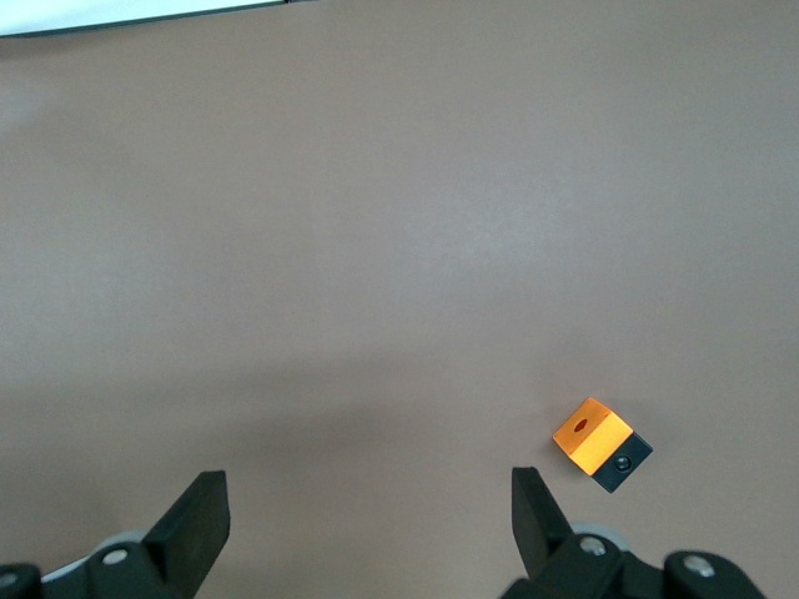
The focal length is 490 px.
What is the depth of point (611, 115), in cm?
59.1
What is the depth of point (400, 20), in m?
0.598
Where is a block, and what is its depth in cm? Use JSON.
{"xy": [594, 437], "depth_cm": 53.8}
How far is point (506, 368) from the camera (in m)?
0.611
